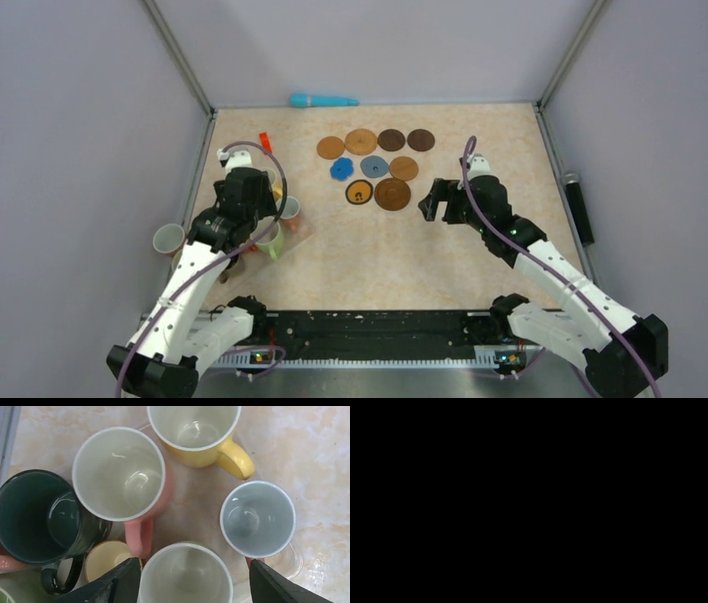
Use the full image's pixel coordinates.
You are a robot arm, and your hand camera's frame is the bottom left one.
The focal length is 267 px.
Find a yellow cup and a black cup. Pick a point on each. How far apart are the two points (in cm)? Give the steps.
Yellow cup: pixel (193, 416), depth ≈ 32.3 cm
Black cup: pixel (39, 516), depth ≈ 30.9 cm
Gap across the image ≈ 21.9 cm
Depth gap = 32.3 − 30.9 = 1.4 cm
Distance = √(gap across the image² + depth gap²) = √(21.9² + 1.4²) = 21.9 cm
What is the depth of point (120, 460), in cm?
28.4
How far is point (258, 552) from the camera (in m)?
0.247
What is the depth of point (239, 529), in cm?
32.1
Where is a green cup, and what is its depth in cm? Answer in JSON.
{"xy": [186, 590], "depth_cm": 32.4}
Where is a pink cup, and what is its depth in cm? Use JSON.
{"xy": [118, 474], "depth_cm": 30.6}
